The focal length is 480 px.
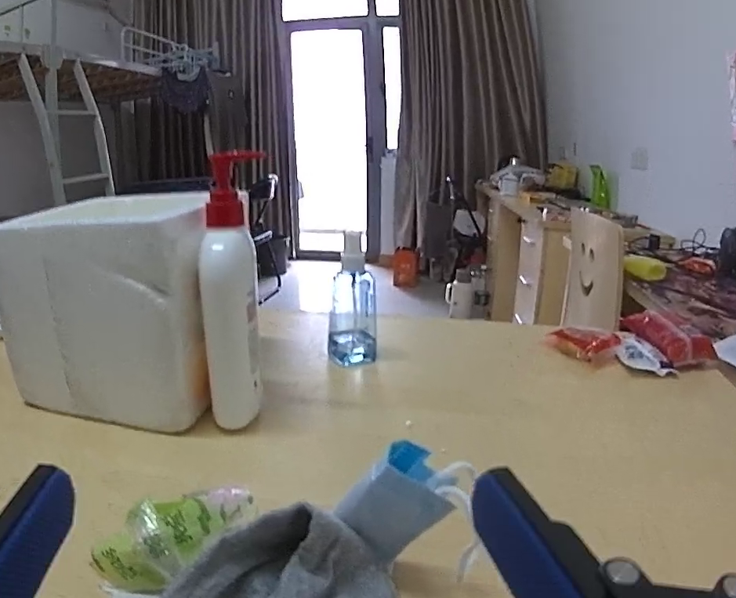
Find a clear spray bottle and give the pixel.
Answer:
[352,314]

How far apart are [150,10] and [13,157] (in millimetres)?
1911

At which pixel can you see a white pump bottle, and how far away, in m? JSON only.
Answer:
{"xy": [229, 314], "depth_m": 0.309}

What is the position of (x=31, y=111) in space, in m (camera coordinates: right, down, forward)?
(-2.171, -1.333, 2.473)

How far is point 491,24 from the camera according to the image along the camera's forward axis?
3.155 meters

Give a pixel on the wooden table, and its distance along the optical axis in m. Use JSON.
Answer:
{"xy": [585, 441], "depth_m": 0.338}

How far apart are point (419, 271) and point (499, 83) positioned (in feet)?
5.182

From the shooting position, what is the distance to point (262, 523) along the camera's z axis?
167 millimetres

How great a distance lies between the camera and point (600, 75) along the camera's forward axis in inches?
84.38

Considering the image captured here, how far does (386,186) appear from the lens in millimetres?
3758

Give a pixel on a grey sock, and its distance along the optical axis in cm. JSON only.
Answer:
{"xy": [280, 590], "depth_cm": 16.2}

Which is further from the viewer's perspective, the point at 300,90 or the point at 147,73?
the point at 300,90

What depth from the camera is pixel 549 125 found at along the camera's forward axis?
126.49 inches

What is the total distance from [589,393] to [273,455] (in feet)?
0.960

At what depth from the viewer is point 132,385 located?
0.310m

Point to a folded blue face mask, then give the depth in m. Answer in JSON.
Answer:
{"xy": [397, 512], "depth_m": 0.183}

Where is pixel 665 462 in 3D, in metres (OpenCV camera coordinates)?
(0.238, 0.117, 0.306)

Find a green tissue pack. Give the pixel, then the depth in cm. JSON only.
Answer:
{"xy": [162, 535], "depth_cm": 18.3}

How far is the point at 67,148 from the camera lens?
2.849m

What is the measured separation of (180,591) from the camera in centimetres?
15.2

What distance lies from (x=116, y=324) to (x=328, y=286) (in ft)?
9.795

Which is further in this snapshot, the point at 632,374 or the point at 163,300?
the point at 632,374

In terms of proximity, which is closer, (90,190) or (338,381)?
(338,381)
